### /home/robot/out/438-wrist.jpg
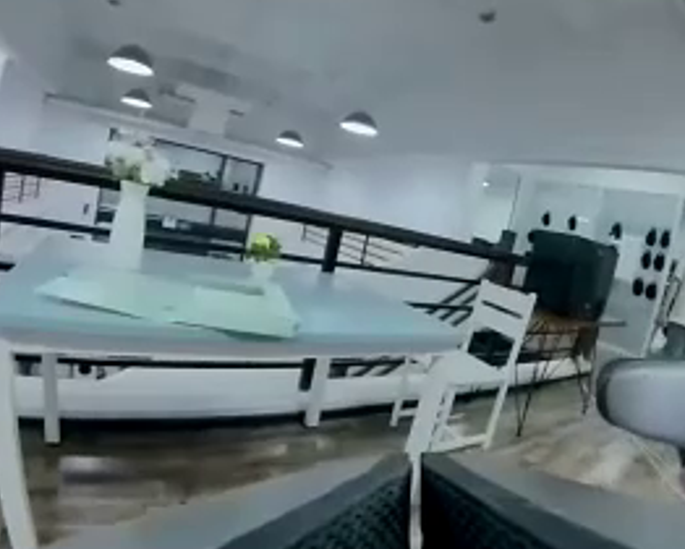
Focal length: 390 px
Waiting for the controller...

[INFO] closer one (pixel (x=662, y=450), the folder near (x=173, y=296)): folder near (x=173, y=296)
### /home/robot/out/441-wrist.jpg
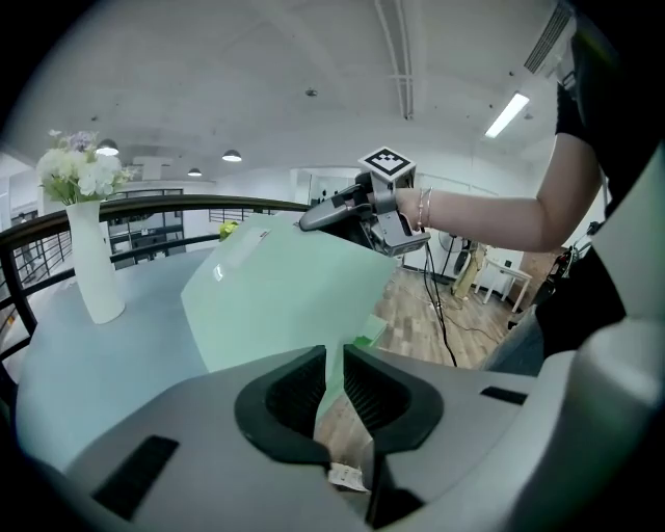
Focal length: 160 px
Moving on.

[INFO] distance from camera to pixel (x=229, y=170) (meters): 4.10
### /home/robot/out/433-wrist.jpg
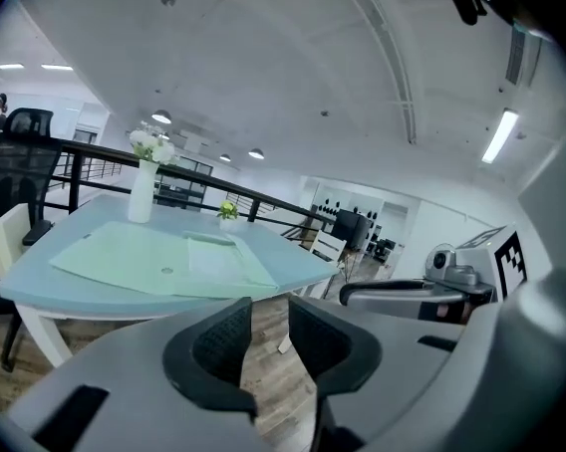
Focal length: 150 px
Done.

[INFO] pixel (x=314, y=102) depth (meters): 2.89
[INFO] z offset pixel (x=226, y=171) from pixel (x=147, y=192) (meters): 5.97
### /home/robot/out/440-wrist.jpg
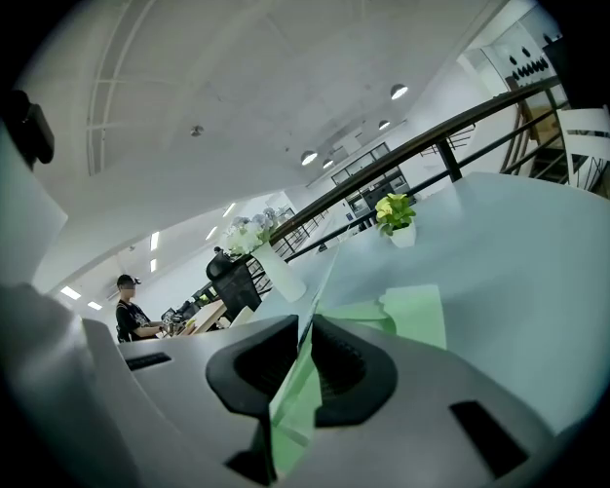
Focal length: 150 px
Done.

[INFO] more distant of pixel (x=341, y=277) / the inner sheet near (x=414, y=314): pixel (x=341, y=277)
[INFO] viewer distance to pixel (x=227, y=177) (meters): 2.97
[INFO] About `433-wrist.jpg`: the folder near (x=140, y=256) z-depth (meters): 0.28
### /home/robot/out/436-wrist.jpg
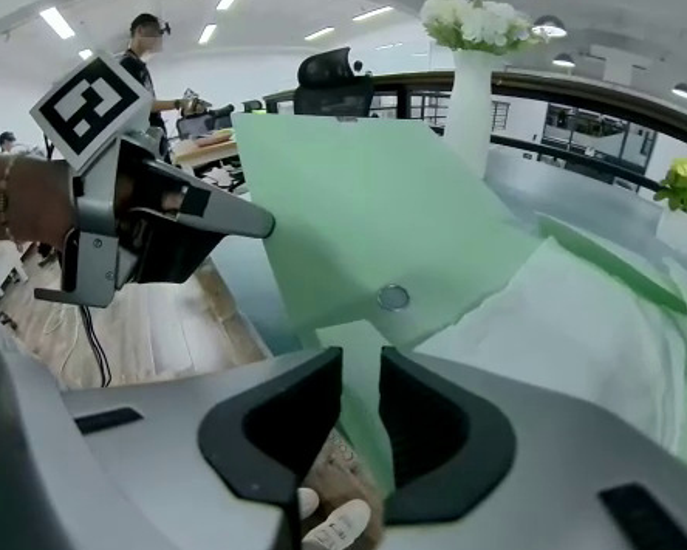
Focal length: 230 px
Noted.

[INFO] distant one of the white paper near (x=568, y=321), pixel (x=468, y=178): pixel (x=468, y=178)
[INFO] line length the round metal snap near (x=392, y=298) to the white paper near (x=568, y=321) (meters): 0.15
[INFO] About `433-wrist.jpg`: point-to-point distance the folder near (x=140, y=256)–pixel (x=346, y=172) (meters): 4.31
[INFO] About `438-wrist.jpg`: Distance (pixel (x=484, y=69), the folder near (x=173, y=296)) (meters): 5.02
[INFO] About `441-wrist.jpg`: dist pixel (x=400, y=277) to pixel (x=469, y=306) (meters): 1.36
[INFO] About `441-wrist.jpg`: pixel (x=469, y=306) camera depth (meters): 2.19
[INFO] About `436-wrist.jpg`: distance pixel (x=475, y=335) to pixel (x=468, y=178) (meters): 0.24
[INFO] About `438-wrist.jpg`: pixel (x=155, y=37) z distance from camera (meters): 4.93
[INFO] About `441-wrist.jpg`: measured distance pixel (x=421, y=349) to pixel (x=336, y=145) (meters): 4.24
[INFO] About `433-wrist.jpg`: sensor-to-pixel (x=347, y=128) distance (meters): 3.54
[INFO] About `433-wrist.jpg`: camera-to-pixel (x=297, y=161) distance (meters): 4.61
